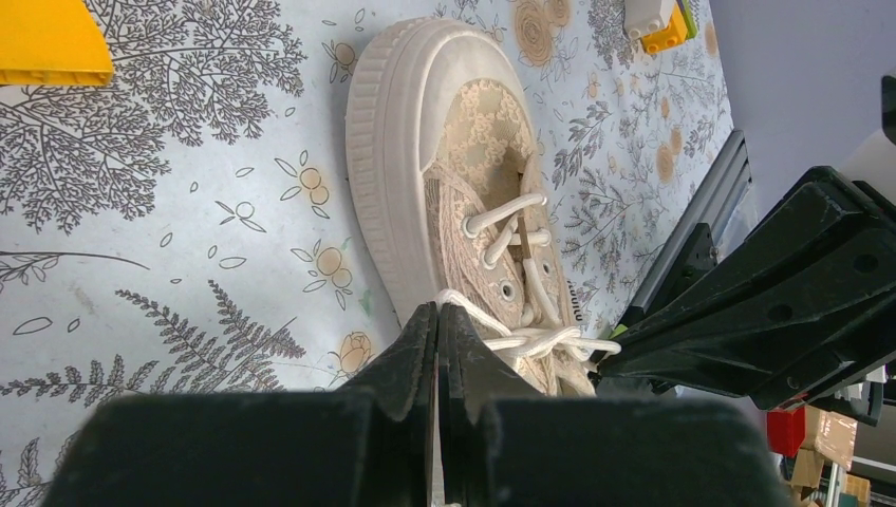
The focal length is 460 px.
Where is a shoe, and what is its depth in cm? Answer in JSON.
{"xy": [449, 195], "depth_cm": 18.3}
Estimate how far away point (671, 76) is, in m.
0.462
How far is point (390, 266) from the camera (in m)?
0.203
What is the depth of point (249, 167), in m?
0.178
